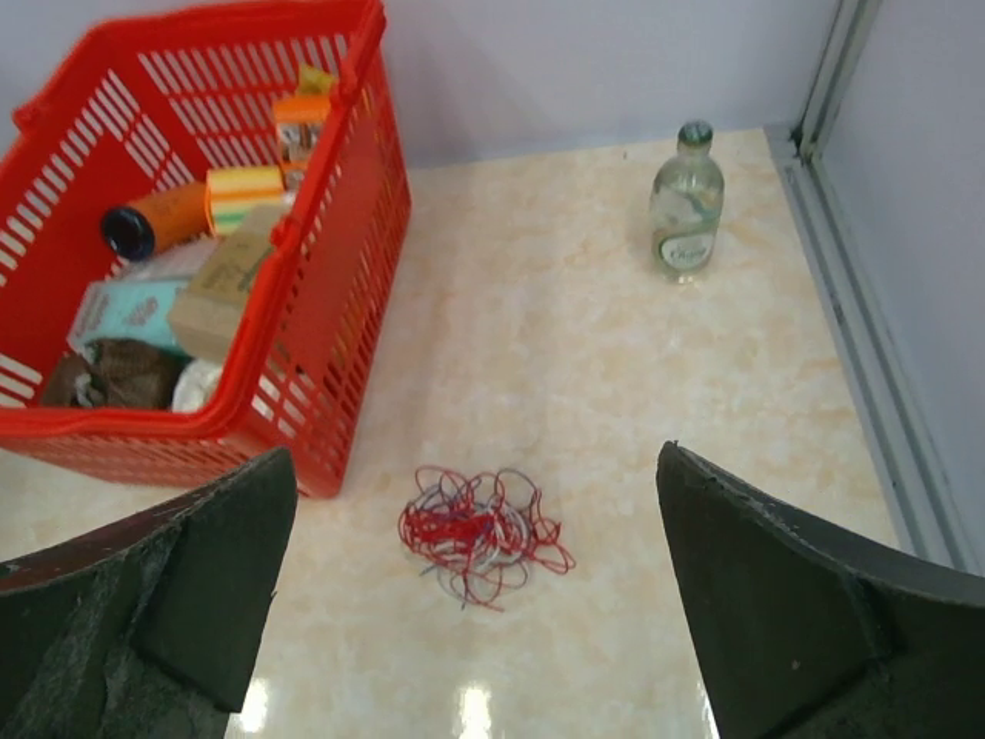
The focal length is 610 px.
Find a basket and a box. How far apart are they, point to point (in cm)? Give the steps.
Basket: pixel (159, 99), depth ≈ 65.5 cm
Box: pixel (210, 307), depth ≈ 49.1 cm
Gap across the image ≈ 28.1 cm
Depth gap = 65.5 - 49.1 = 16.4 cm
Straight-line distance = sqrt(gap across the image^2 + depth gap^2) = sqrt(28.1^2 + 16.4^2) = 32.5 cm
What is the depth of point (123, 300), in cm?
56.0
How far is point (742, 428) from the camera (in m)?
0.536
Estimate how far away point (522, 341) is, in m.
0.619
